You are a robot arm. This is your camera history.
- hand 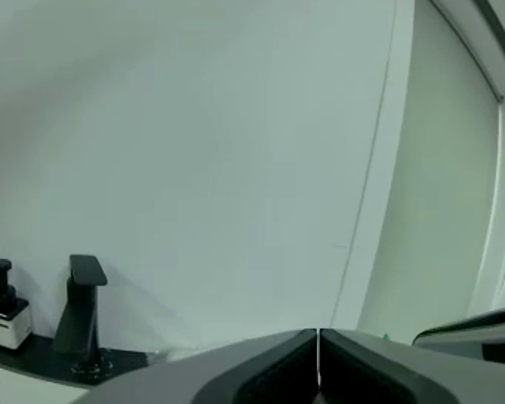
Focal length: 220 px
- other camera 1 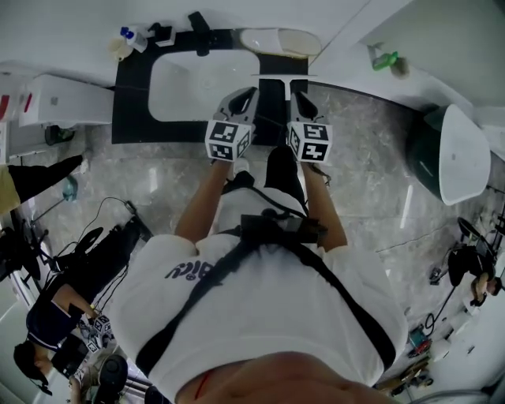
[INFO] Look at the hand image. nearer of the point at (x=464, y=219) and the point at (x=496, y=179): the point at (x=464, y=219)
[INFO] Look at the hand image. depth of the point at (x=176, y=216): 39.6cm
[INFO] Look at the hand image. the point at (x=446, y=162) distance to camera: 80.2cm
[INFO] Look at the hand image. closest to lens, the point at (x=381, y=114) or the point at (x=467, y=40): the point at (x=381, y=114)
